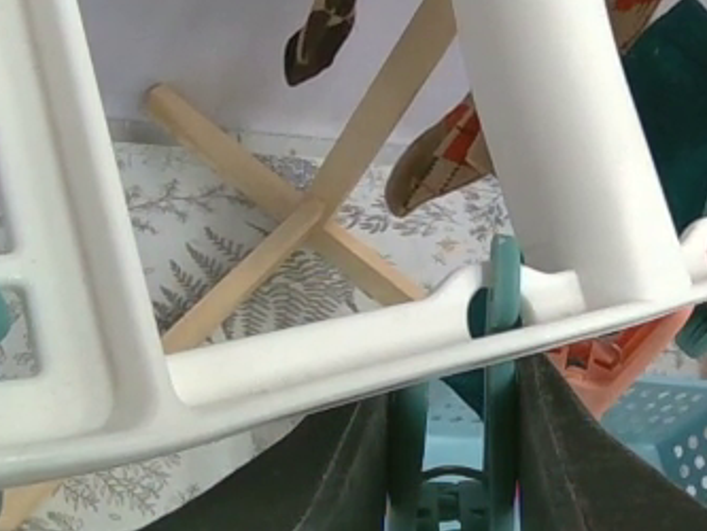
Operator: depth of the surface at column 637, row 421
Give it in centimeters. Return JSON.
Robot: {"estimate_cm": 56.6}
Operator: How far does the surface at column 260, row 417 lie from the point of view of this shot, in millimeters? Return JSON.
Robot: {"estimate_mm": 99}
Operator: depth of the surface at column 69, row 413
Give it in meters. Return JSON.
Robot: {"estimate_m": 0.090}
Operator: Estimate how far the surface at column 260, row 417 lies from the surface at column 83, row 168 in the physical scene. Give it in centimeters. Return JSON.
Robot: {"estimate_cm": 3.1}
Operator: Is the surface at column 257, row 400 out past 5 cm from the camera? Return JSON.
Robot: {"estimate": true}
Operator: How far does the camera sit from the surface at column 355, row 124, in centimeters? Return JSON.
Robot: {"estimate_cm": 54.7}
